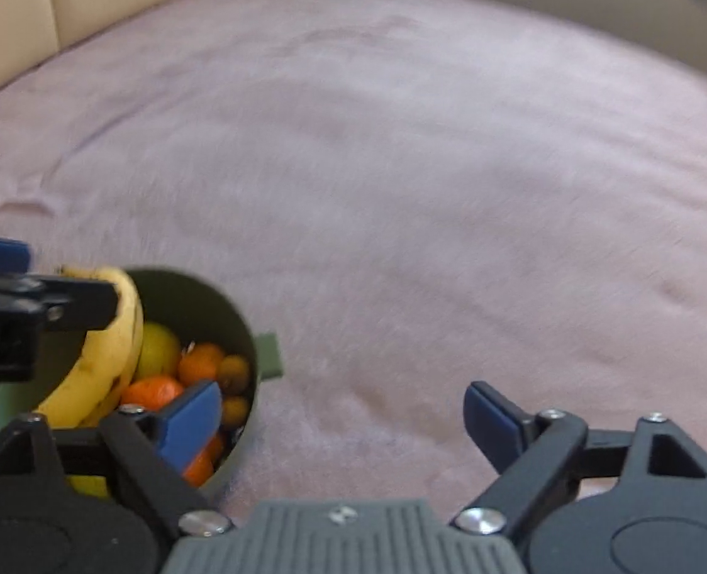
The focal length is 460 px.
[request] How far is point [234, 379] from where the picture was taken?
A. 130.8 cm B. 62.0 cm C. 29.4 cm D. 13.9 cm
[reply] C.
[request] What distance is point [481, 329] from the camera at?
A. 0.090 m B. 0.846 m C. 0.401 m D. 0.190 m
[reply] C.
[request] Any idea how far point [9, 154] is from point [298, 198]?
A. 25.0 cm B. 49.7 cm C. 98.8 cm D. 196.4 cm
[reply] B.
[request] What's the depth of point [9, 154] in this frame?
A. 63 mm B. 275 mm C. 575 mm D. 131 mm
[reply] C.
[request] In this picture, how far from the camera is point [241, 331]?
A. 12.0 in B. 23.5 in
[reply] A.
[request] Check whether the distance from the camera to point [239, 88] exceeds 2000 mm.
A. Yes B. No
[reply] B.
